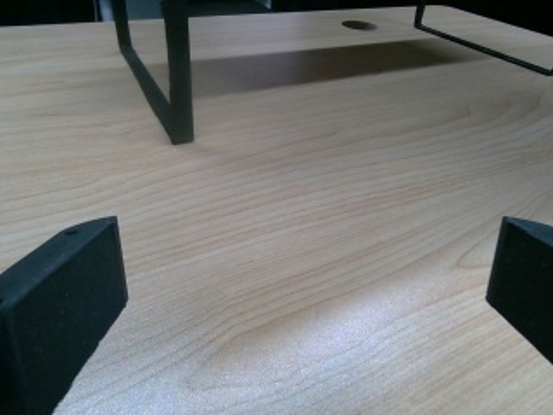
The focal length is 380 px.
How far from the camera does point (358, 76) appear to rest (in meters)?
0.451

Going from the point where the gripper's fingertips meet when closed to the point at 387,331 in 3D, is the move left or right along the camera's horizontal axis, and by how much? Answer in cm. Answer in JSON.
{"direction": "right", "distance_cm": 4.6}

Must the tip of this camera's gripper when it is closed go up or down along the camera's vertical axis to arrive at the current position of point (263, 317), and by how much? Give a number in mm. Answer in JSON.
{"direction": "down", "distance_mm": 45}

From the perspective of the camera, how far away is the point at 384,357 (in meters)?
0.169

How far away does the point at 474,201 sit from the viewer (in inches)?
10.67

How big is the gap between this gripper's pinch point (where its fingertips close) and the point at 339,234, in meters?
0.122

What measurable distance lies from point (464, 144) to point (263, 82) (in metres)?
0.212

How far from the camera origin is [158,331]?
16.8 cm

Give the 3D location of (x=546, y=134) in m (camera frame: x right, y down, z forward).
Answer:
(0.262, -0.071, 0.367)

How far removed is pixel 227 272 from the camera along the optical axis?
0.655 ft

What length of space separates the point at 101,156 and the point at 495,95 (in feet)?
1.391

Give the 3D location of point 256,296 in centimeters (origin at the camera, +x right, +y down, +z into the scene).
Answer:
(-1.0, 4.5, 18.9)

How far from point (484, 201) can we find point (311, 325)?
17.4cm

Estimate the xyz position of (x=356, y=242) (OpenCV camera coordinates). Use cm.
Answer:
(4.8, 2.1, 22.6)

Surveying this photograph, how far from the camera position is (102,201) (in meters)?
0.237

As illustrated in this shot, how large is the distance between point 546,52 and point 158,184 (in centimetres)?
67.0

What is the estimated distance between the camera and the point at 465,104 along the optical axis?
1.345 feet

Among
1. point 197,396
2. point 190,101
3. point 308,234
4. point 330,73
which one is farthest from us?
point 330,73

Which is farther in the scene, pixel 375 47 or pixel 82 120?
pixel 375 47

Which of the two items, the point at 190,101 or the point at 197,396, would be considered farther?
the point at 190,101

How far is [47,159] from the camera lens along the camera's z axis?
266 mm

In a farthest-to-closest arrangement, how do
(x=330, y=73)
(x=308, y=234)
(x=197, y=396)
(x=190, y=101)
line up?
(x=330, y=73)
(x=190, y=101)
(x=308, y=234)
(x=197, y=396)

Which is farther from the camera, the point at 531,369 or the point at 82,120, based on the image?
the point at 82,120

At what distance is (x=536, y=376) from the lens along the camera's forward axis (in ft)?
0.552

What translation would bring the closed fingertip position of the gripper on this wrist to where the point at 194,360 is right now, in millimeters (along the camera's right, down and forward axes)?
(-42, 58, 46)

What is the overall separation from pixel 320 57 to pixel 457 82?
17.2cm

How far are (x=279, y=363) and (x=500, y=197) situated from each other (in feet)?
0.696
